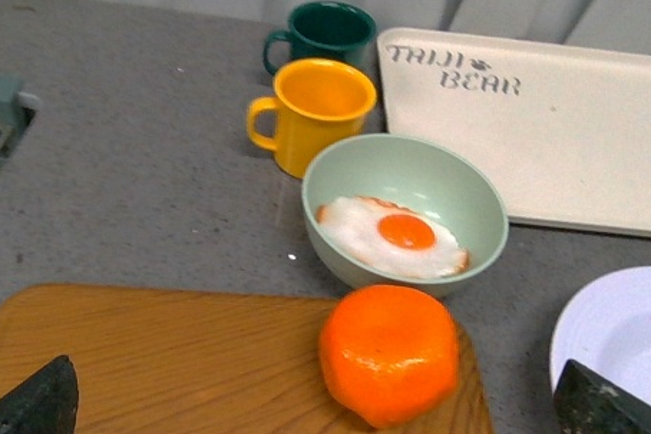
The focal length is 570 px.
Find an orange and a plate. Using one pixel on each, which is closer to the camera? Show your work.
Orange: at (389, 337), depth ≈ 29.4 cm
Plate: at (640, 324), depth ≈ 37.0 cm
Depths: 29.4 < 37.0
Closer: orange
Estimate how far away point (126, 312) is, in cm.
35.3
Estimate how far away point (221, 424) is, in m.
0.314
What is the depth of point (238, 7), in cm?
61.4
